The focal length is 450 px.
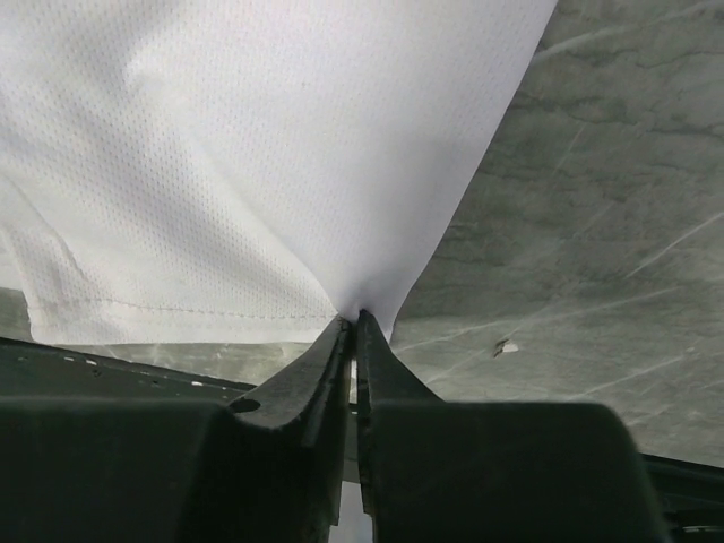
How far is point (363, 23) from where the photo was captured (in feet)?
0.26

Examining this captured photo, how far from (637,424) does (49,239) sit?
23.5 cm

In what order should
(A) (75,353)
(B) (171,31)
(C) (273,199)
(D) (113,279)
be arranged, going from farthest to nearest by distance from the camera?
(A) (75,353) > (D) (113,279) > (C) (273,199) > (B) (171,31)

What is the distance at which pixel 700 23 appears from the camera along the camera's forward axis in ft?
0.24

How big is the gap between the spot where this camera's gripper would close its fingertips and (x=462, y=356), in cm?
4.6

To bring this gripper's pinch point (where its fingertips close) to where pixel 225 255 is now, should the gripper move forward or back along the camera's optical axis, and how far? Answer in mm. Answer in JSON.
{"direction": "back", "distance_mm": 19}

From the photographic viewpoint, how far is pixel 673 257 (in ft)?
0.38

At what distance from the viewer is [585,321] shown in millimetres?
142

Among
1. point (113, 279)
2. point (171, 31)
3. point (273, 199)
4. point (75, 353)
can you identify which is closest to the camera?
point (171, 31)

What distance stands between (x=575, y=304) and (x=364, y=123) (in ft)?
0.28

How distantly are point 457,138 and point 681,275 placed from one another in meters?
0.08

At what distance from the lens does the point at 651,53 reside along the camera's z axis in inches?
3.11

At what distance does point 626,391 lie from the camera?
172 mm

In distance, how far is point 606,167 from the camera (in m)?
0.10

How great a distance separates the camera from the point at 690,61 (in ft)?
0.26

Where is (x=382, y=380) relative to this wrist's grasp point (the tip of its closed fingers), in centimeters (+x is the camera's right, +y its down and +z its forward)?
(0.8, 0.4, -6.0)

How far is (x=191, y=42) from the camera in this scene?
87mm

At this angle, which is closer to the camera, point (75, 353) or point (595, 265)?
point (595, 265)

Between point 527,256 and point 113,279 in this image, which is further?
point 113,279

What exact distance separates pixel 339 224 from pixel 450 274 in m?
0.04

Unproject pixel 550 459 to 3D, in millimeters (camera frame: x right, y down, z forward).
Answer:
(13, 13, 31)

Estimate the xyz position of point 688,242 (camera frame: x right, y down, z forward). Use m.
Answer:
(0.080, -0.007, 0.111)

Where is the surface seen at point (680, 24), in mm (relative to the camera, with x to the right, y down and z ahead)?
(53, -42, 75)

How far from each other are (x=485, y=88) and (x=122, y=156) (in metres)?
0.09

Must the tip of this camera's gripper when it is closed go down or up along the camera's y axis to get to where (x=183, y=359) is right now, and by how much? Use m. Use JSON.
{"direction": "down", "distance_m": 0.022}

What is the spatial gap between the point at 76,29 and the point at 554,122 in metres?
0.10

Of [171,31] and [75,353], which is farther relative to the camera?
[75,353]
